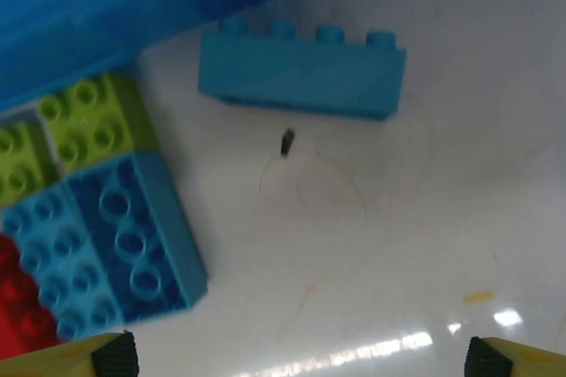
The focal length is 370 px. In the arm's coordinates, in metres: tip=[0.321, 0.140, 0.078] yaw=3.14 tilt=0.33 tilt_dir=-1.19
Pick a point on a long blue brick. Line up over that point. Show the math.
Long blue brick: at (302, 65)
Where the gripper would land: (319, 278)
Gap right in the image ≈ -0.004 m
Gap up in the image ≈ 0.078 m
Image right, in the arm's axes = (cos(yaw), sin(yaw)) = (cos(3.14), sin(3.14)) = (-1.000, 0.002)
Image up, in the arm's axes = (-sin(yaw), cos(yaw)) = (-0.002, -1.000)
Move = gap right * image right + gap up * image up = -0.004 * (-1.000, 0.002) + 0.078 * (-0.002, -1.000) = (0.004, -0.078) m
Target = tip + move = (0.321, 0.140) + (0.004, -0.078) = (0.325, 0.062) m
Distance to move = sqrt(0.004^2 + (-0.078)^2) = 0.078 m
Lined up before the move (within 0.02 m)? 0.078 >= 0.02, so no
